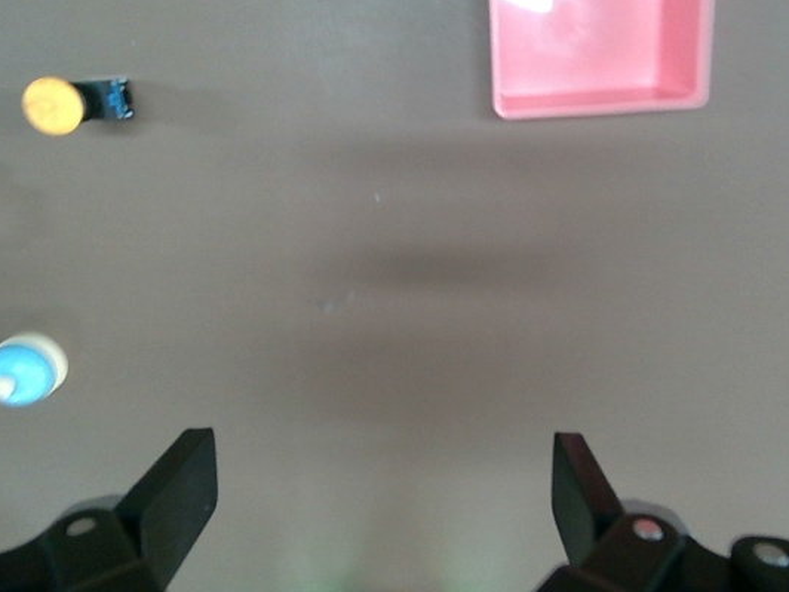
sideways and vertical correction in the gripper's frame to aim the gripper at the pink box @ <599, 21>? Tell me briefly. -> Go 14.7 cm to the right and 19.4 cm up.
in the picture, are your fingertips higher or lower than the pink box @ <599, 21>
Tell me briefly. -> The fingertips are lower in the picture.
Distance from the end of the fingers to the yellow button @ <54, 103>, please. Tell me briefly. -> Approximately 37.4 cm.
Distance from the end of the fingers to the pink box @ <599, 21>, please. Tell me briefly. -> Approximately 38.8 cm.
